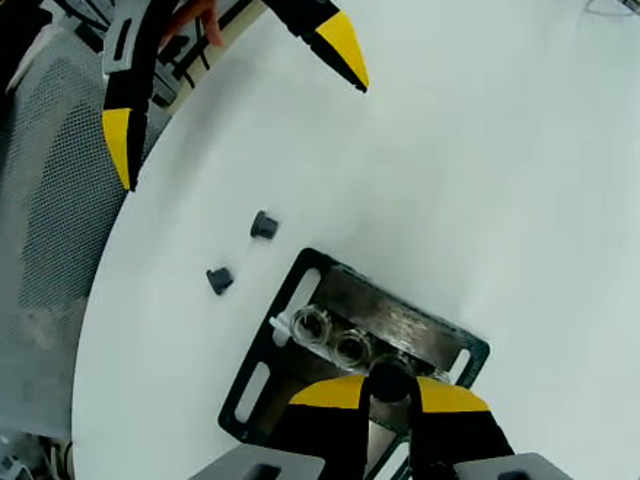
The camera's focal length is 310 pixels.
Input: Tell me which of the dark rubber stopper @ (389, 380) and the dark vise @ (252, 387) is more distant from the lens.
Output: the dark vise
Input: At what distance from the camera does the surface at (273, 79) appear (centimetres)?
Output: approx. 23.7 centimetres
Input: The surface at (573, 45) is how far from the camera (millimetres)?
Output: approx. 185 millimetres
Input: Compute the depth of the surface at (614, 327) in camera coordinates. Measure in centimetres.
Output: approx. 14.7 centimetres
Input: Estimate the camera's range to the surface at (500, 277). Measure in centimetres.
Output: approx. 17.6 centimetres
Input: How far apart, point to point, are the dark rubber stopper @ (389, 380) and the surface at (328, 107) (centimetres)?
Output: approx. 19.2 centimetres
